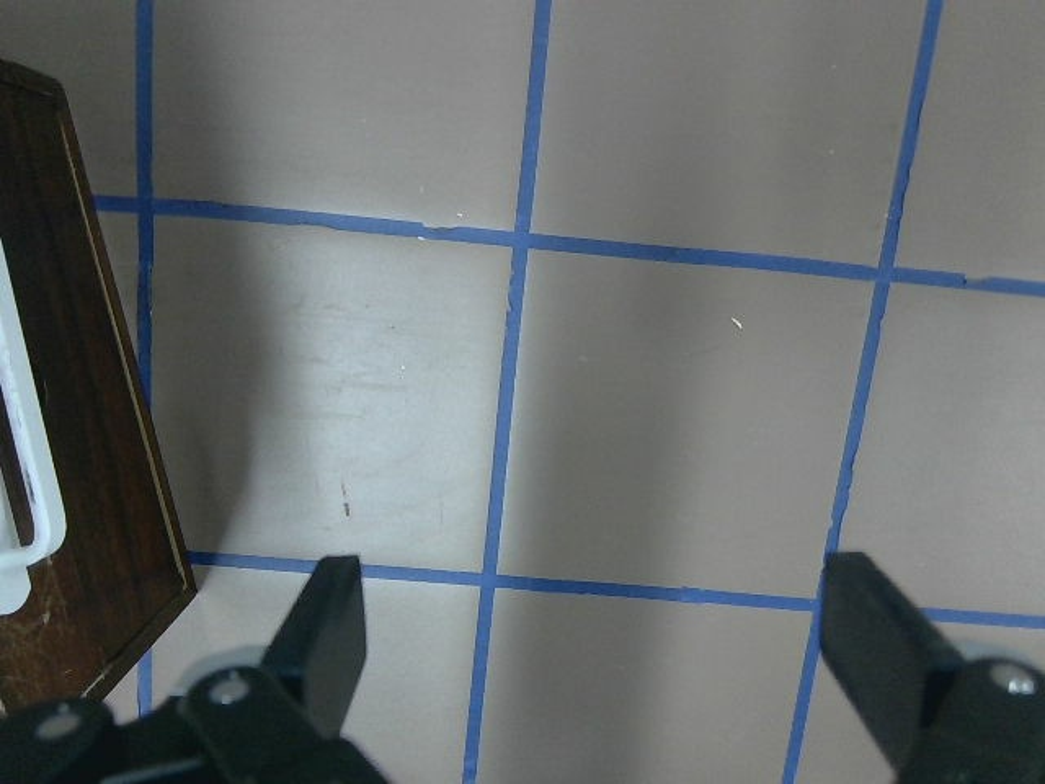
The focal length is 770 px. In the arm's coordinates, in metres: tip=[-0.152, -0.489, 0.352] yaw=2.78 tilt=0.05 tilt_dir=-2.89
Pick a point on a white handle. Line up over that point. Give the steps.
White handle: at (17, 374)
Going straight down, the gripper lands at: (544, 355)
Offset right in the picture: about -0.231 m
Offset up in the picture: about 0.020 m (as if seen from straight overhead; perspective puts the point's pixel below the landing spot)
Picture right, in the arm's axes = (cos(yaw), sin(yaw)) = (cos(2.78), sin(2.78)) = (-0.935, 0.354)
Picture up, in the arm's axes = (-sin(yaw), cos(yaw)) = (-0.354, -0.935)
Move = offset right * picture right + offset up * picture up = -0.231 * (-0.935, 0.354) + 0.020 * (-0.354, -0.935) = (0.209, -0.100) m
Target = tip + move = (-0.152, -0.489) + (0.209, -0.100) = (0.057, -0.589) m
Length of the move = sqrt(0.209^2 + (-0.100)^2) = 0.232 m
Lined up to begin with (within 0.02 m)? 0.232 >= 0.02, so no
